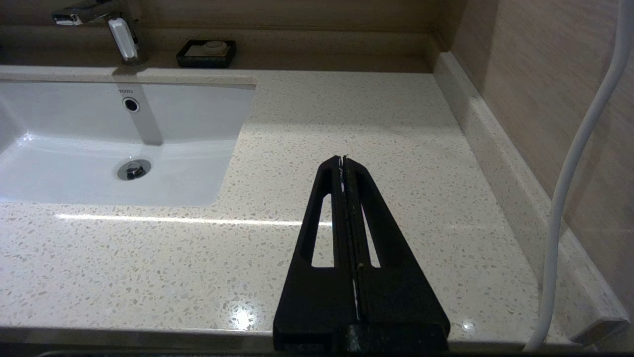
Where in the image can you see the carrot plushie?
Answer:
The camera can't see the carrot plushie from here.
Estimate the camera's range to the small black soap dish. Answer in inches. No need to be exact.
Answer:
The distance from the camera to the small black soap dish is 22 in.
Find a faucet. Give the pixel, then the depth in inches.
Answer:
x=119, y=34, 21 in
